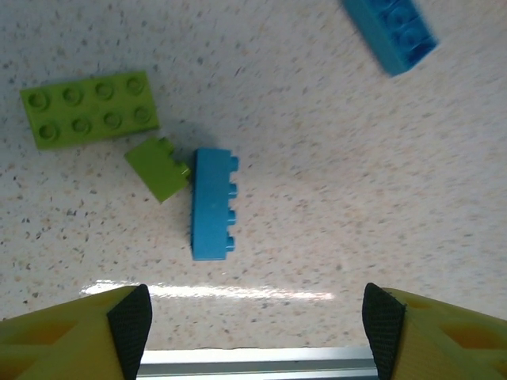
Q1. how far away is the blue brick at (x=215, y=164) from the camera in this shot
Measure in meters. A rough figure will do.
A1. Around 0.17 meters

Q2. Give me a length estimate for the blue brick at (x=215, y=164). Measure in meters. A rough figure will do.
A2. Around 0.06 meters

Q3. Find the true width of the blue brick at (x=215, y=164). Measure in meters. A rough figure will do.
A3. Around 0.02 meters

